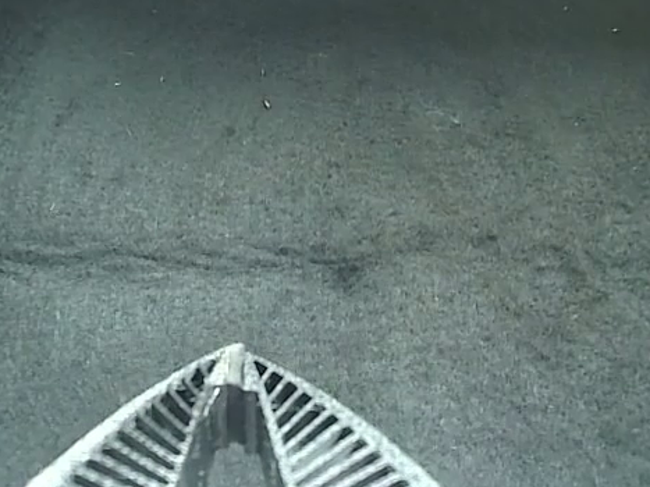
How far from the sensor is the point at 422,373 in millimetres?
196

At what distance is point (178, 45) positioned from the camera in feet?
0.829

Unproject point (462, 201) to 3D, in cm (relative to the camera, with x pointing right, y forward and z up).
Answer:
(5.0, 23.2, 1.5)

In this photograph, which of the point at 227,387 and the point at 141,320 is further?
the point at 141,320

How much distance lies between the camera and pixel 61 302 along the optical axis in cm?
19.1

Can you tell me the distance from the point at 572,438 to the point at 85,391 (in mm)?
145

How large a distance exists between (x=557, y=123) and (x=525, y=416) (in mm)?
123

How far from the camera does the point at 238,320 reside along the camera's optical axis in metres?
0.197

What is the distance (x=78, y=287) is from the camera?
0.195 meters

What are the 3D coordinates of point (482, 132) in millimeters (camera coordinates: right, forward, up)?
(61, 251, 43)

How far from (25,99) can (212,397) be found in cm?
16.8

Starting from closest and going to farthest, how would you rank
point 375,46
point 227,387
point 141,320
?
point 227,387 < point 141,320 < point 375,46

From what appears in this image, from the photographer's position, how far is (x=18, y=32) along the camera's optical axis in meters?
0.245

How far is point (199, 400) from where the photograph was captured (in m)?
0.111

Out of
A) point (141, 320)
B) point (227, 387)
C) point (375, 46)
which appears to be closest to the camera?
point (227, 387)

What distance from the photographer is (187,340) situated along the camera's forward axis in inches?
7.51

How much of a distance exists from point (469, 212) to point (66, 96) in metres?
0.154

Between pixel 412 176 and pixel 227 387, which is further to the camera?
pixel 412 176

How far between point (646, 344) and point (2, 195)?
21.9 cm

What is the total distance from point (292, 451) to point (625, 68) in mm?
250

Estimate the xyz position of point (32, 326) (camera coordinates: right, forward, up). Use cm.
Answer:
(-8.8, 18.6, -2.5)

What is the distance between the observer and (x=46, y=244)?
0.201 meters

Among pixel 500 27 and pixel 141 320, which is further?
pixel 500 27
